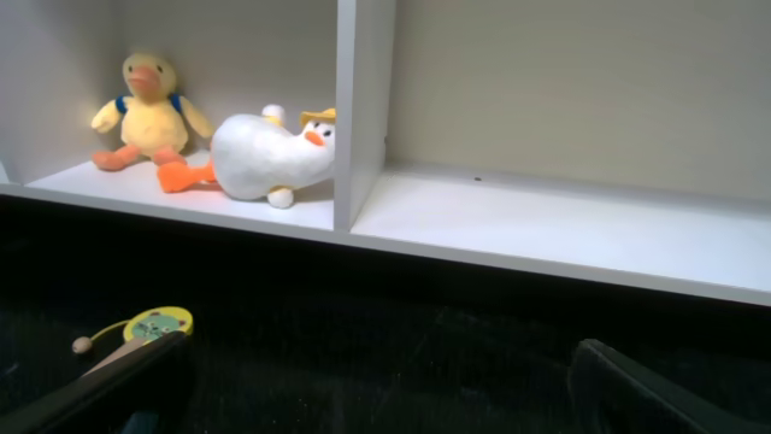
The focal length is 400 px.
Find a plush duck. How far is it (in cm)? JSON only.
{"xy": [269, 162], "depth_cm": 33.7}
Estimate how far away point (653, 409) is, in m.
0.069
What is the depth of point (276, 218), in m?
0.337
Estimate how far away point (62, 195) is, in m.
0.360
